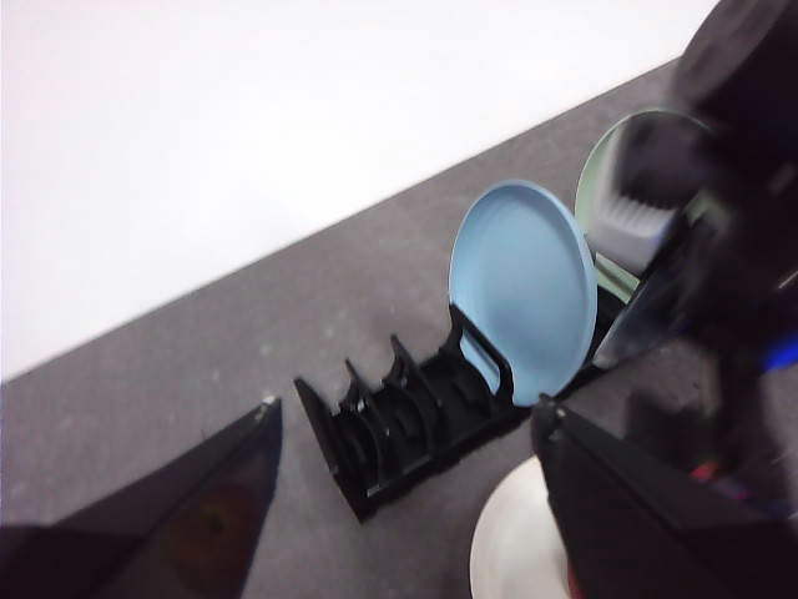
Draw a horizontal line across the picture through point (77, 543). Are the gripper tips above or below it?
Above
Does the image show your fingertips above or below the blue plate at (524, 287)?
Below
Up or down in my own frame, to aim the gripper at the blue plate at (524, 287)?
Down
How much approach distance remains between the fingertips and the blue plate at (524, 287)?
About 0.401 m
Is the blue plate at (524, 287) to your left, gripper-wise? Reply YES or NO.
NO
